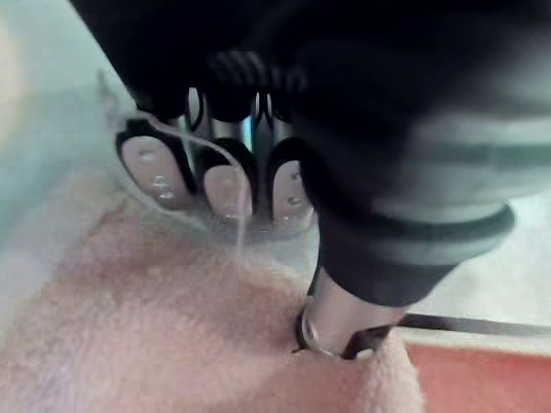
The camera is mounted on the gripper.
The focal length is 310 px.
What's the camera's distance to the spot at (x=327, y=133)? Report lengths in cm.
Approximately 8.3 cm
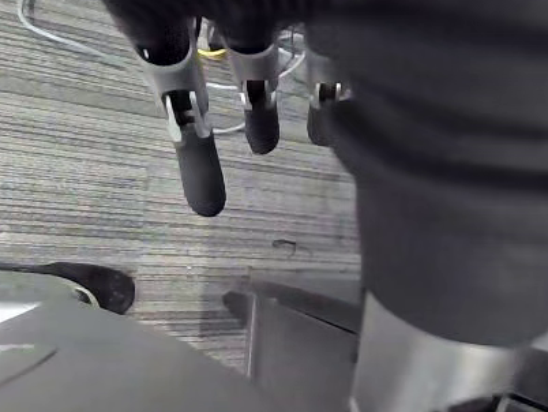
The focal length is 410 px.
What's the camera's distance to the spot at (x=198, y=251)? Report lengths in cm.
Approximately 59.1 cm
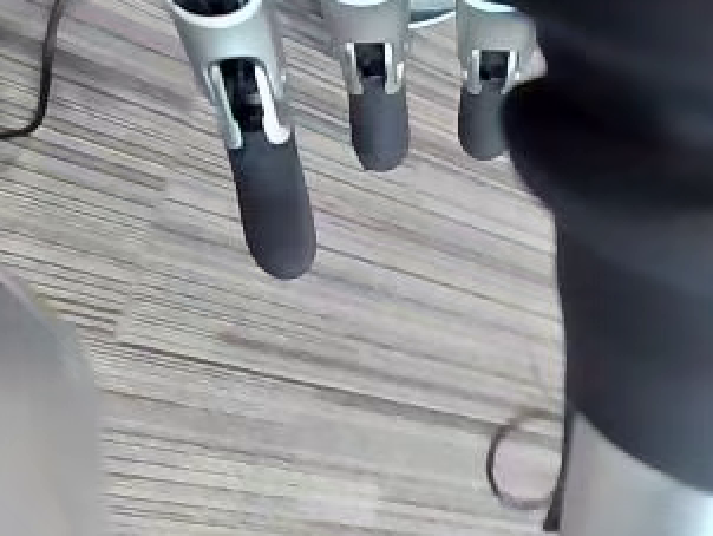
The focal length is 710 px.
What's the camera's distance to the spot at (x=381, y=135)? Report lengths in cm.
Approximately 18.9 cm
